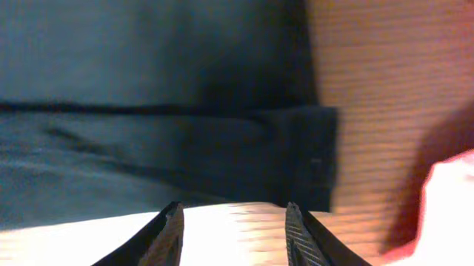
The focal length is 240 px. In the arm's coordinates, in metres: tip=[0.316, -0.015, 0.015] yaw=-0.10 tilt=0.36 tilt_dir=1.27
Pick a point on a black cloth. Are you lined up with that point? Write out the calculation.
Black cloth: at (161, 113)
Spot straight below the gripper: (230, 196)
Gap right in the picture ≈ -0.033 m
Gap up in the picture ≈ 0.042 m
Picture right, in the arm's axes = (cos(yaw), sin(yaw)) = (cos(-0.10), sin(-0.10)) = (0.995, -0.100)
Picture up, in the arm's axes = (-sin(yaw), cos(yaw)) = (0.100, 0.995)
Move = gap right × picture right + gap up × picture up = -0.033 × (0.995, -0.100) + 0.042 × (0.100, 0.995) = (-0.029, 0.045) m
Goal = tip + move = (0.316, -0.015) + (-0.029, 0.045) = (0.287, 0.030) m
Length of the move = √((-0.029)² + 0.045²) = 0.054 m
Lined up (within 0.02 m)? 0.054 ≥ 0.02, so no
